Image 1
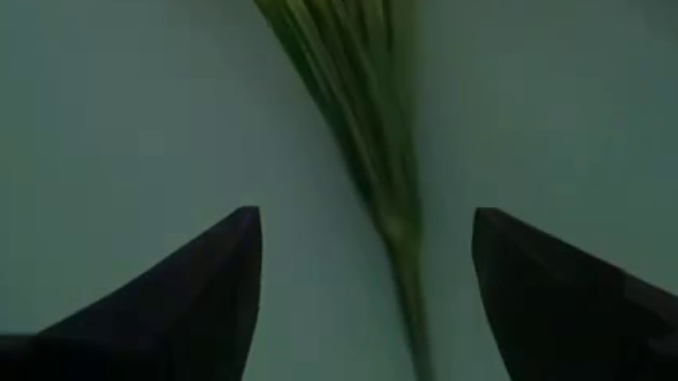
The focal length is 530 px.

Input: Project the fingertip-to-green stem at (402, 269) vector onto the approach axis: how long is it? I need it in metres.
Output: about 0.047 m
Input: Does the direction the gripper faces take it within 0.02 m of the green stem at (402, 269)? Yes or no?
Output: no
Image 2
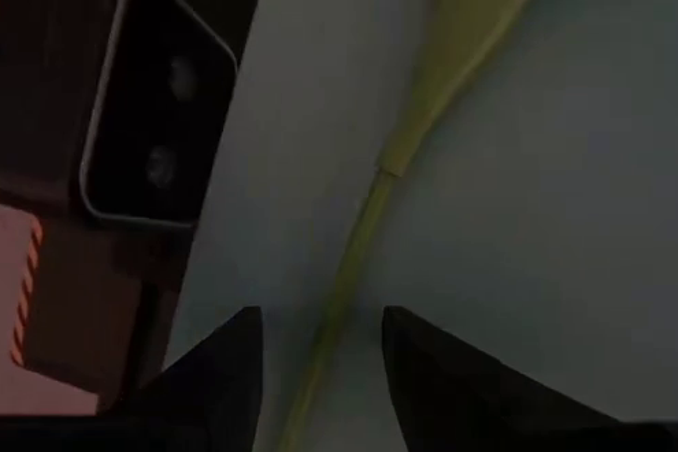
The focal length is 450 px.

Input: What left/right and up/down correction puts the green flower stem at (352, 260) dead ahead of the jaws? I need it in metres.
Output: right: 0.005 m, up: 0.015 m
